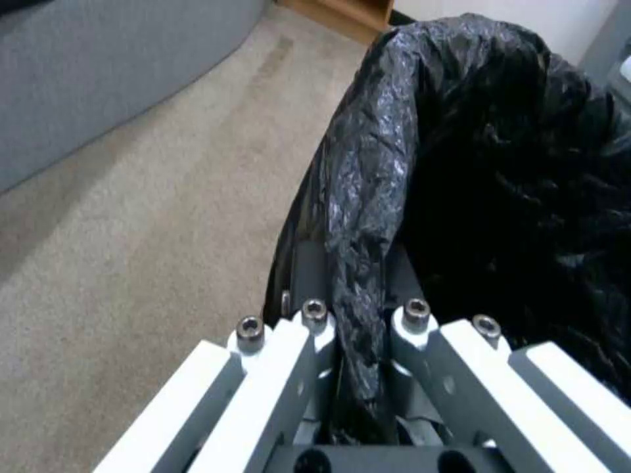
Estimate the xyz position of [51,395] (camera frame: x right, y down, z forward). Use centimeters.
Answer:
(-28.0, 12.7, 33.6)

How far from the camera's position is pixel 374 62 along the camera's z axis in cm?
13.3

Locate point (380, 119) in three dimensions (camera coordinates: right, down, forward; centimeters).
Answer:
(2.4, -3.2, 11.6)

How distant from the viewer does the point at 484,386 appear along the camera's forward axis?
0.06 metres

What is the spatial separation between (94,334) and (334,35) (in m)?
1.05

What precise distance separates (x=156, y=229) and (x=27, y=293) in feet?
0.52

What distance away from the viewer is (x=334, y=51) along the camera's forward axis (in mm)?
1066

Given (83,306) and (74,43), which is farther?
(74,43)

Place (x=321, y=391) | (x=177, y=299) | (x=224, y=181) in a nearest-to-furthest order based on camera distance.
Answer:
(x=321, y=391)
(x=177, y=299)
(x=224, y=181)

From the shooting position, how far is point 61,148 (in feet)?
1.59

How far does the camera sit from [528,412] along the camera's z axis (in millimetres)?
56

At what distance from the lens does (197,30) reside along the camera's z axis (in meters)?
0.67

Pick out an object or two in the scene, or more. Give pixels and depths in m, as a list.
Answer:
- crinkly black bag (461, 165): 0.190 m

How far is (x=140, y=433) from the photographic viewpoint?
60 mm

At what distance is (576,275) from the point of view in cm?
19.9

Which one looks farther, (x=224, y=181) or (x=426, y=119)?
(x=224, y=181)

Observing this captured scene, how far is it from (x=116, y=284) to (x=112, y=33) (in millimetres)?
299

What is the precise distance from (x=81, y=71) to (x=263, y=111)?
0.36 m
